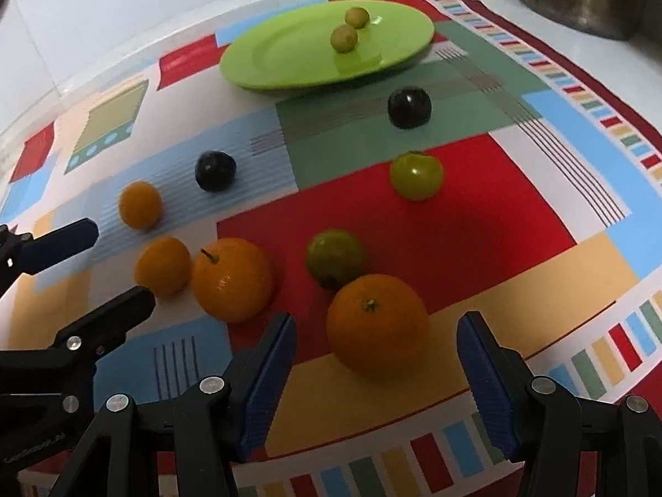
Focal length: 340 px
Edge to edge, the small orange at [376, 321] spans 39 millimeters.
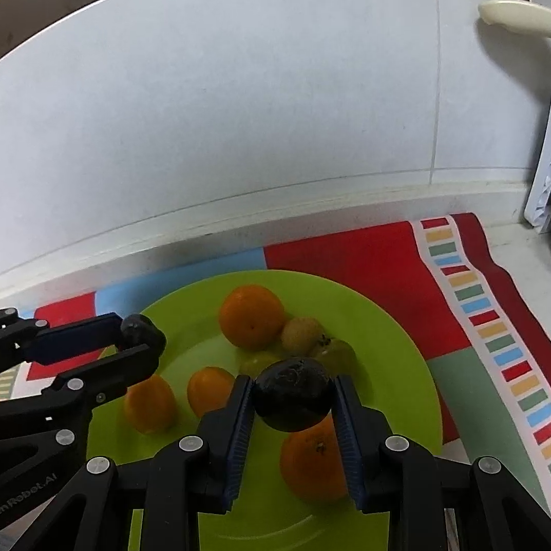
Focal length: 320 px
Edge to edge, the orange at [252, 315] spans 39 millimeters.
